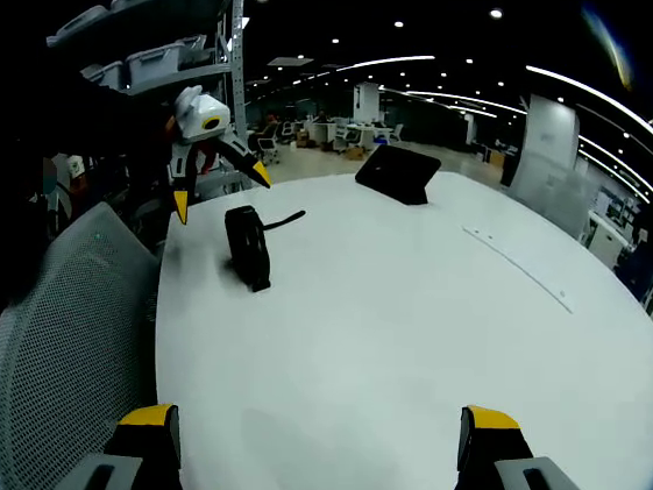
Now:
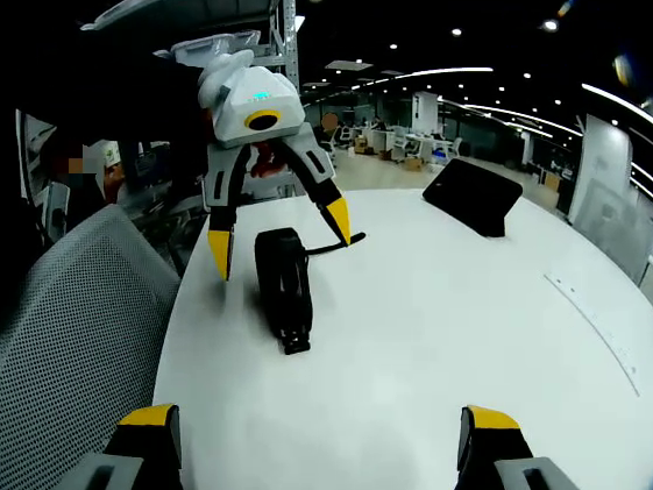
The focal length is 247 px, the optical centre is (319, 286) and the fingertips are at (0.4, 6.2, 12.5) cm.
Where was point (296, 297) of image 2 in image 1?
[257, 249]
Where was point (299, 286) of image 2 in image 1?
[259, 242]
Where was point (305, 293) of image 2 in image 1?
[263, 250]
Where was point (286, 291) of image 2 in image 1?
[250, 244]
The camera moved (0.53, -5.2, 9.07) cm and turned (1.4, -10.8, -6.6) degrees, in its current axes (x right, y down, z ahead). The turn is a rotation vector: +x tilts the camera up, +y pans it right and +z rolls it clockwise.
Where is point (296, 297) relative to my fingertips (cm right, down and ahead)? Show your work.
Same point in image 1: (257, 249)
Lens distortion: small
Without the rotation = (257, 249) rotated by (-1.4, 10.8, 6.6) degrees = (309, 252)
Disparity in y = 252 - 297 = -45 px
Pixels from centre = 252 - 286 = -34 px
Depth = (focal length * move down - pixels from centre * move ahead) / disparity = (247 * (-5.2) - (-34) * 9.07) / (-45) = (-1284.4 - (-308.38)) / (-45) = -976.02 / (-45) = 21.7 cm
Right of the camera = (x - centre x) * depth / focal length = (296 - 319) * 21.7 / 247 = -2.0 cm
Down from the camera = (y - centre y) * depth / focal length = (297 - 286) * 21.7 / 247 = 1.0 cm
From the fingertips = (right, down, depth) - fingertips = (-2.0, 1.0, 21.7) - (0.4, 6.2, 12.5) = (-2.4, -5.2, 9.2) cm
Is that point where the fingertips would close? no
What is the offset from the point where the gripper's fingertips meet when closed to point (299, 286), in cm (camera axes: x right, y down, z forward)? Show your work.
Same point in image 1: (259, 242)
Lens distortion: small
Without the rotation = (259, 242) rotated by (-1.4, 10.8, 6.6) degrees = (312, 245)
Disparity in y = 245 - 286 = -41 px
Pixels from centre = 245 - 286 = -41 px
Depth = (focal length * move down - pixels from centre * move ahead) / disparity = (247 * (-5.2) - (-41) * 9.07) / (-41) = (-1284.4 - (-371.87)) / (-41) = -912.53 / (-41) = 22.3 cm
Right of the camera = (x - centre x) * depth / focal length = (299 - 319) * 22.3 / 247 = -1.8 cm
Down from the camera = (y - centre y) * depth / focal length = (286 - 286) * 22.3 / 247 = 0.0 cm
From the fingertips = (right, down, depth) - fingertips = (-1.8, 0.0, 22.3) - (0.4, 6.2, 12.5) = (-2.2, -6.2, 9.8) cm
Is that point where the fingertips would close? no
